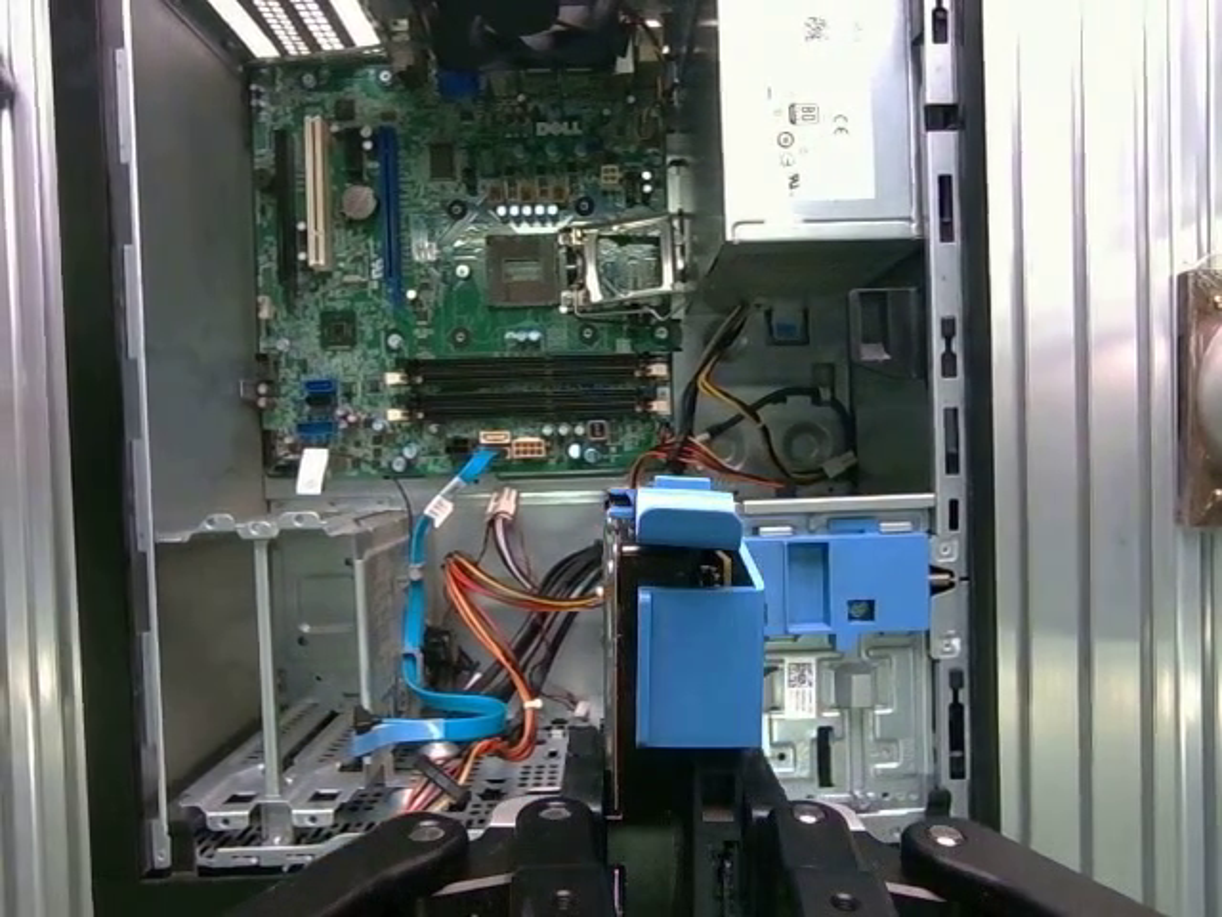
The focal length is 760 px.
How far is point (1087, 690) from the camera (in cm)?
47.3
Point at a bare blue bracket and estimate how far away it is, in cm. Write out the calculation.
Position in the image: (841, 581)
Edges: (843, 531), (851, 648)
Apparent size = sqrt((851 - 843)^2 + (648 - 531)^2) = 117 px
Real size: about 4.6 cm
Distance = focal length * real size / apparent size = 760 * 4.6 / 117 = 29.9 cm
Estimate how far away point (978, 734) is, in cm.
29.8
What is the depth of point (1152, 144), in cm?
46.5
